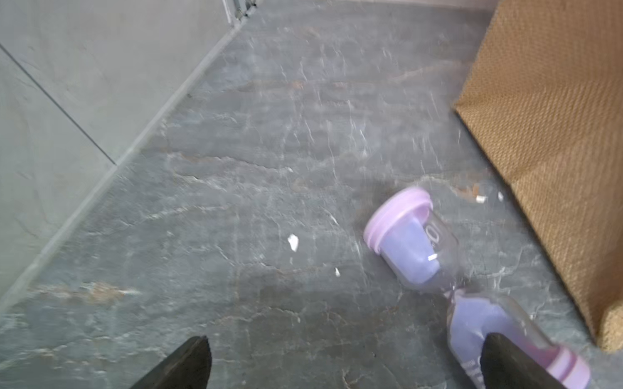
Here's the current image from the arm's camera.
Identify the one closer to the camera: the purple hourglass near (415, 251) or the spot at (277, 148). the purple hourglass near (415, 251)
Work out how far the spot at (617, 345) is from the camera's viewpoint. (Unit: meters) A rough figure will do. 0.12 meters
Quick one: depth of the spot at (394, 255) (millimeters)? 140 millimeters
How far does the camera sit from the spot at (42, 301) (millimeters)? 185 millimeters
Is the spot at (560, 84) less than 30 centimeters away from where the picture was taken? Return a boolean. true
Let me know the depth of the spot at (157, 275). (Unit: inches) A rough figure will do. 7 inches
